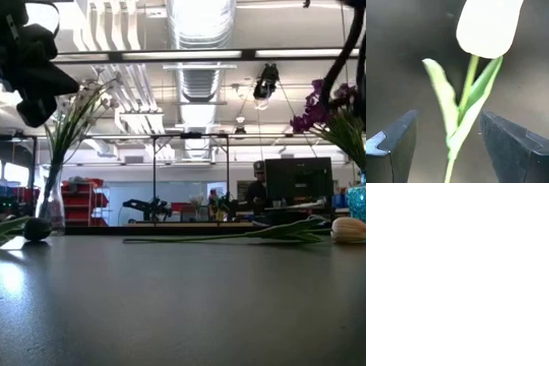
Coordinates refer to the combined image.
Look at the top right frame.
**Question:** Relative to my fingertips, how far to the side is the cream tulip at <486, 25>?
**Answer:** Right by 0.017 m

